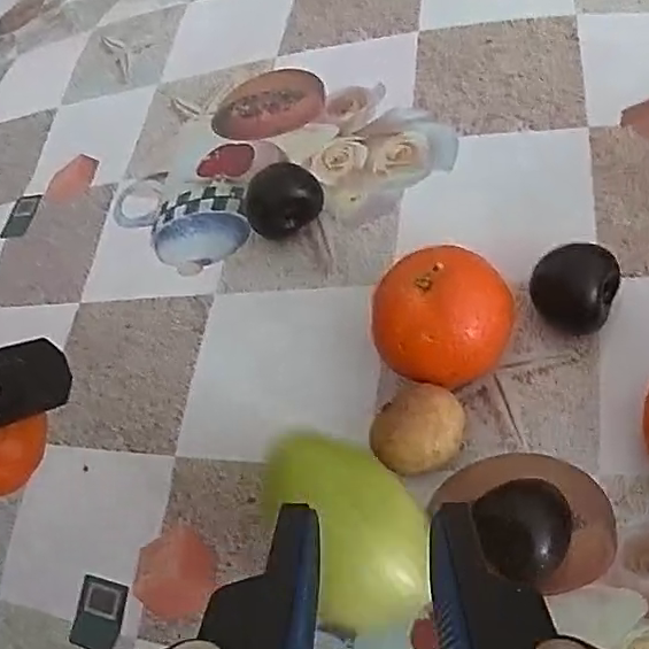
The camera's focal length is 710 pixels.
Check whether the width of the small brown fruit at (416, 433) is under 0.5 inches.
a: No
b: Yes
a
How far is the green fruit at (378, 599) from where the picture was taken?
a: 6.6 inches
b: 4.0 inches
a
